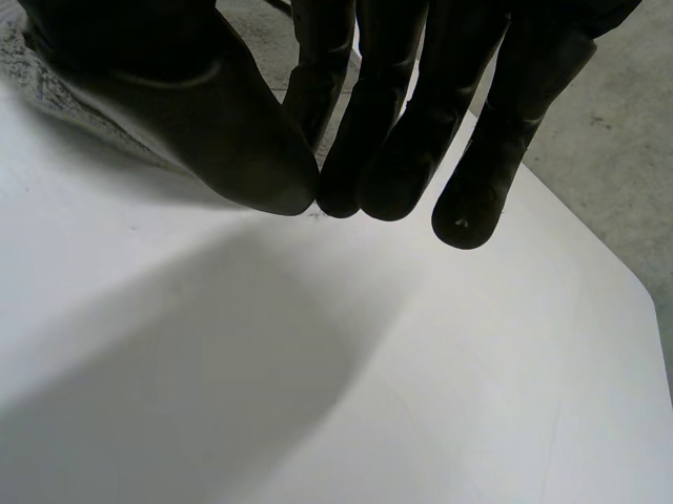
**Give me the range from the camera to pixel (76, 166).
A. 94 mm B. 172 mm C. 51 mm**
B.

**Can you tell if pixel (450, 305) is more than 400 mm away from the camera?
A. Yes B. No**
B.

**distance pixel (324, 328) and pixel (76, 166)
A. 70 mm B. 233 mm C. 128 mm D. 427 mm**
C.

